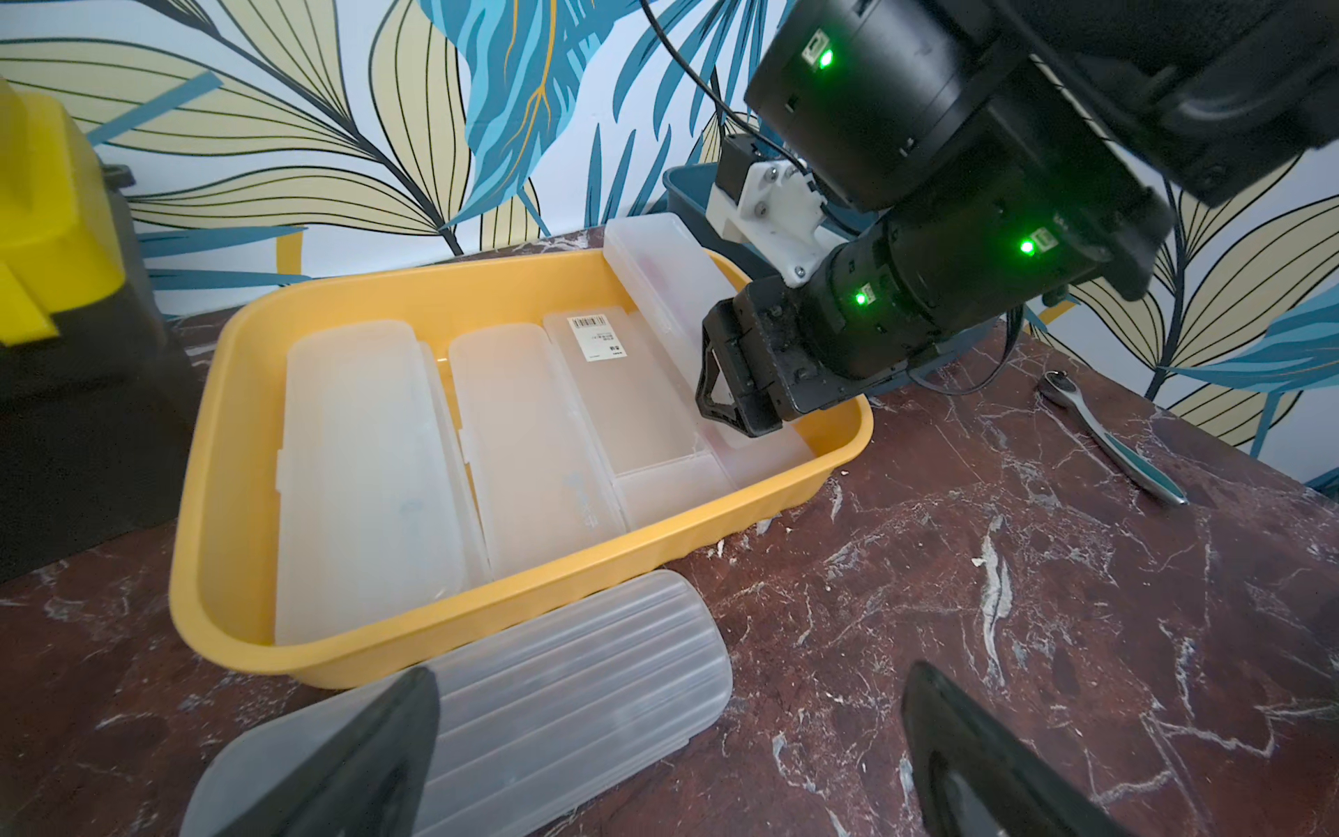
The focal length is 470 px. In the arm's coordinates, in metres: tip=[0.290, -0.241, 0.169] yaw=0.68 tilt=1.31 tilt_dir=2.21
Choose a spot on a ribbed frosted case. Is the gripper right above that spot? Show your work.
Ribbed frosted case: pixel (565, 696)
Where the gripper would land: (611, 831)
Gap right in the image ≈ -0.026 m
Gap up in the image ≈ 0.044 m
Image right, in the arm's axes = (cos(yaw), sin(yaw)) = (cos(0.68), sin(0.68)) = (0.778, 0.629)
Image up, in the arm's axes = (-sin(yaw), cos(yaw)) = (-0.629, 0.778)
Move = gap right · image right + gap up · image up = -0.026 · (0.778, 0.629) + 0.044 · (-0.629, 0.778) = (-0.048, 0.018) m
Target = tip + move = (0.290, -0.241) + (-0.048, 0.018) = (0.242, -0.223) m
Distance to move = √((-0.048)² + 0.018²) = 0.051 m
Lined up (within 0.02 m)? 0.051 ≥ 0.02, so no
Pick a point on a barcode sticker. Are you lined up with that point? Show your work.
Barcode sticker: pixel (593, 337)
Where the gripper would land: (611, 831)
Gap right in the image ≈ -0.042 m
Gap up in the image ≈ 0.282 m
Image right, in the arm's axes = (cos(yaw), sin(yaw)) = (cos(0.68), sin(0.68)) = (0.778, 0.629)
Image up, in the arm's axes = (-sin(yaw), cos(yaw)) = (-0.629, 0.778)
Move = gap right · image right + gap up · image up = -0.042 · (0.778, 0.629) + 0.282 · (-0.629, 0.778) = (-0.210, 0.193) m
Target = tip + move = (0.290, -0.241) + (-0.210, 0.193) = (0.080, -0.048) m
Distance to move = √((-0.210)² + 0.193²) = 0.285 m
Lined up (within 0.02 m)? 0.285 ≥ 0.02, so no
